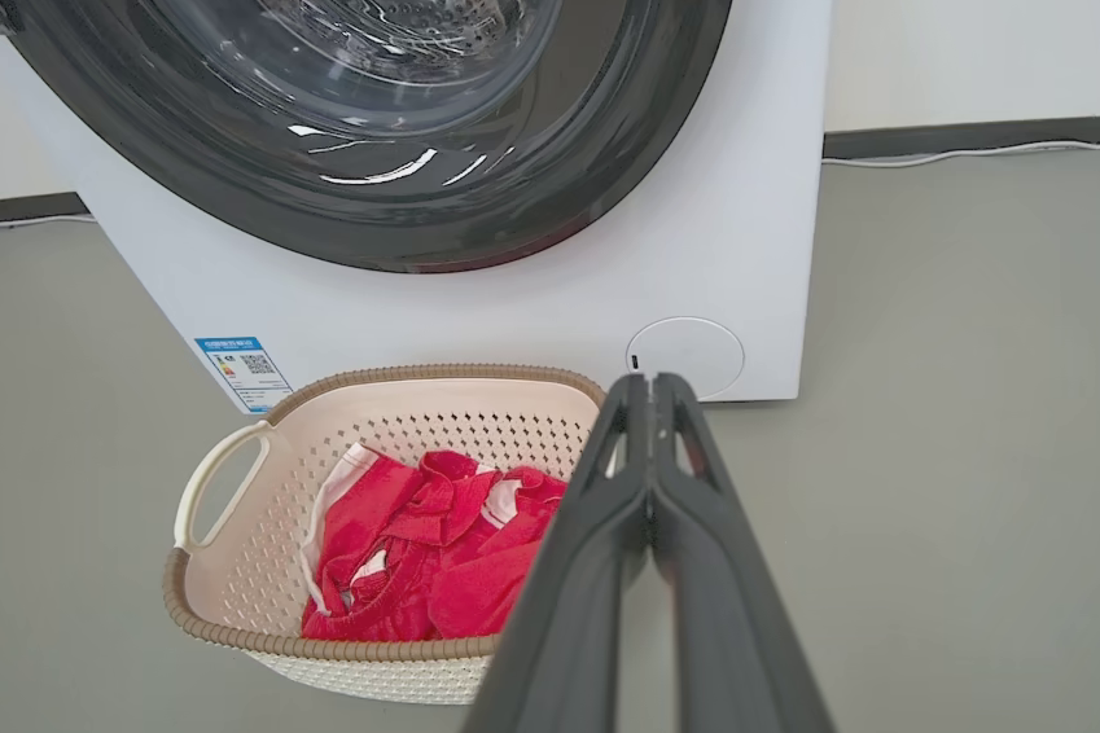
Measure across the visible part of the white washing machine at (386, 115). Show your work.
True size ≈ 58.0 cm
Endpoints: (29, 115), (822, 115)
Apparent size = 822 - 29 = 793 px
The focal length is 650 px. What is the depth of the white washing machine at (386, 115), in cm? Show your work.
Distance = focal length × true size / apparent size = 650 × 58.0 / 793 = 47.5 cm
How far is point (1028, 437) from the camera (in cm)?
56.0
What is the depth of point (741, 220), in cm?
48.4
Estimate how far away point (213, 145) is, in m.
0.452
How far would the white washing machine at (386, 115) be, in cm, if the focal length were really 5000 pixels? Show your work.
Distance = focal length × true size / apparent size = 5000 × 58.0 / 793 = 365.7 cm
